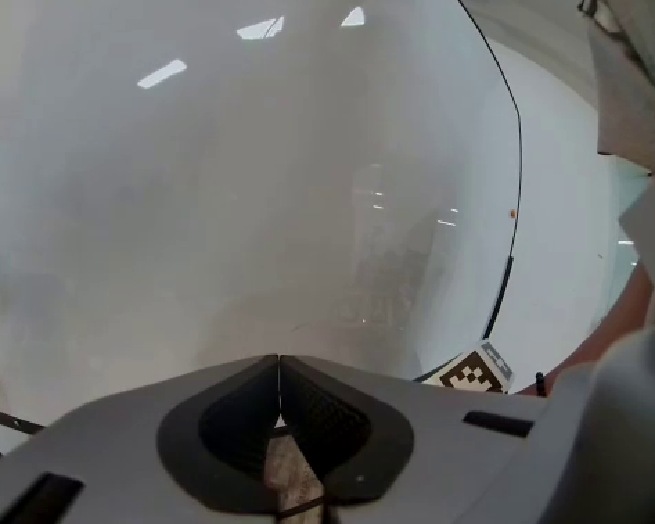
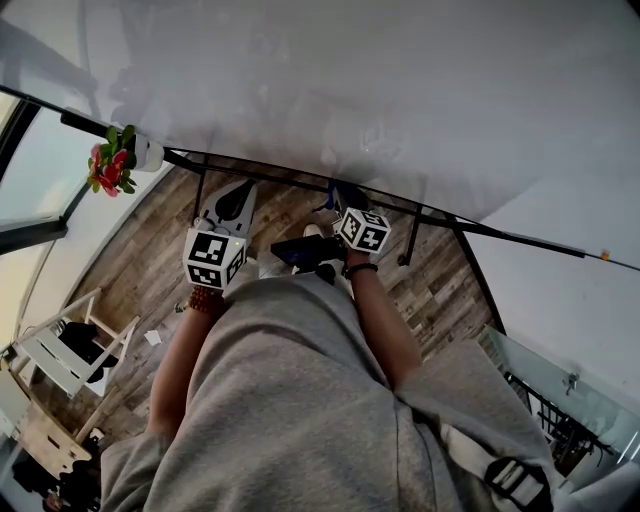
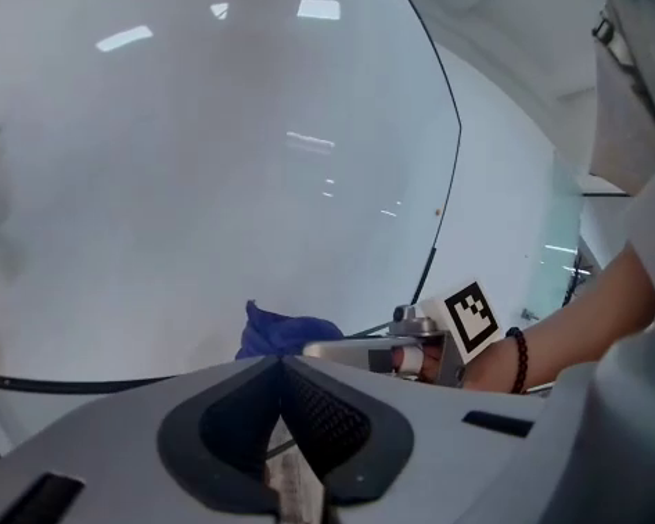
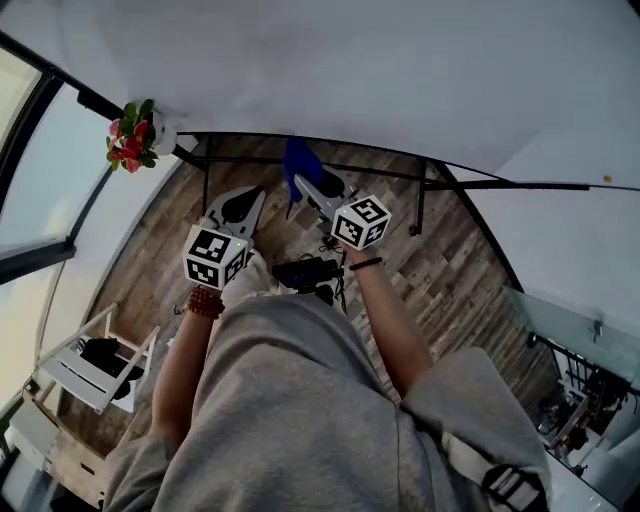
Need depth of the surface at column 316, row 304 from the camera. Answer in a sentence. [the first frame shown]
The depth is 18.2 centimetres.
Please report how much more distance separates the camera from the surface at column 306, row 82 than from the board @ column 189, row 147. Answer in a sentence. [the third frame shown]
The surface at column 306, row 82 is farther by 6.1 centimetres.
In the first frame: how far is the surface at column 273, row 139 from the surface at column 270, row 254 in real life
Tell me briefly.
About 8.1 centimetres.
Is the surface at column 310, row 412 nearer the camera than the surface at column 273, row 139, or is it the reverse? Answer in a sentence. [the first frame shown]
The surface at column 310, row 412 is closest.
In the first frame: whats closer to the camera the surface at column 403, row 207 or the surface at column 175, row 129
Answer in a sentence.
The surface at column 175, row 129 is closest.
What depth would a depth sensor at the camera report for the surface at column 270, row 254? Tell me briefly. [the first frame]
Depth: 14.5 centimetres.
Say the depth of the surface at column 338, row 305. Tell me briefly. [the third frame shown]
43.1 centimetres or so.
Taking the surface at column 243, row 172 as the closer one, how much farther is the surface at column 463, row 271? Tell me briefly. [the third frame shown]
Around 70.1 centimetres, I think.
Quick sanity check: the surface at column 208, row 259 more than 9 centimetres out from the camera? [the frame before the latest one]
yes
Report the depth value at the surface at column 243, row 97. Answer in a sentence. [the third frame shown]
I'd estimate 16.0 centimetres.
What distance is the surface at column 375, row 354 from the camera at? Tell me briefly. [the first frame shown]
26.5 centimetres from the camera.
